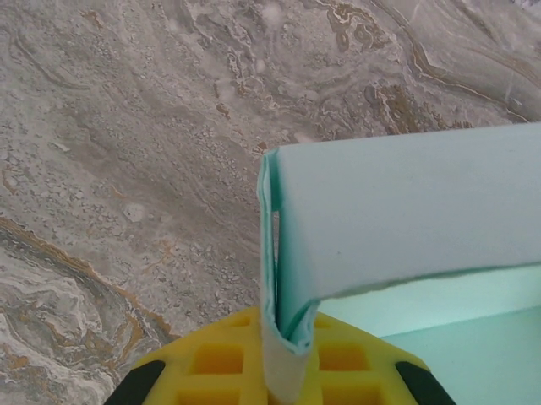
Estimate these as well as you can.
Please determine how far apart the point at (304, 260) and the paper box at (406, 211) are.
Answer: 2.6 centimeters.
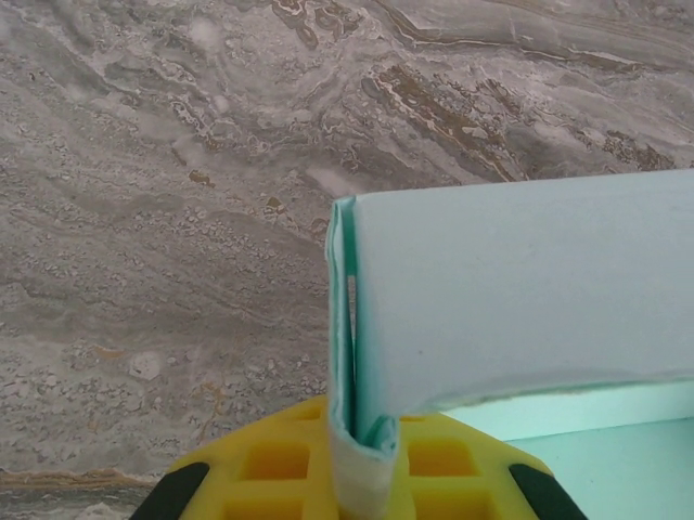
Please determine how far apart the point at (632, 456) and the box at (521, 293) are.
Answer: 11.2 centimeters.
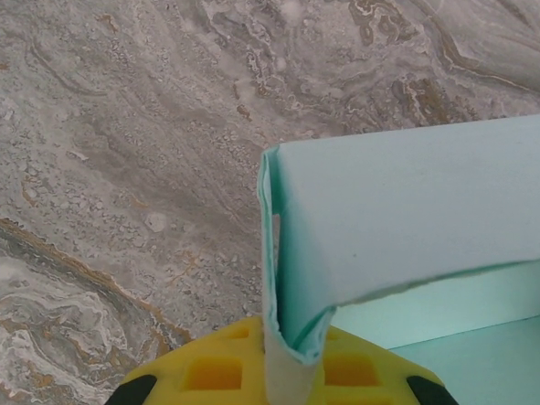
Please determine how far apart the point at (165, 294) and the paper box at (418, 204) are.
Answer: 14.0 centimeters.
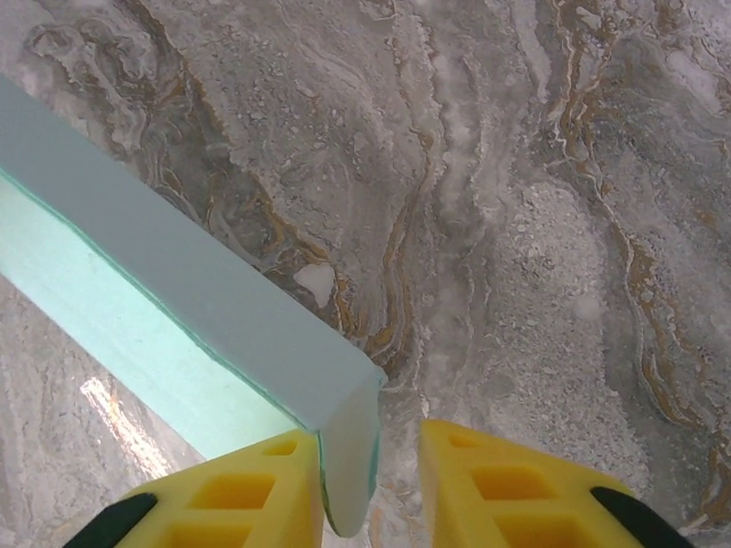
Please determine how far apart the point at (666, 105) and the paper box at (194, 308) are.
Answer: 24.9 centimeters.
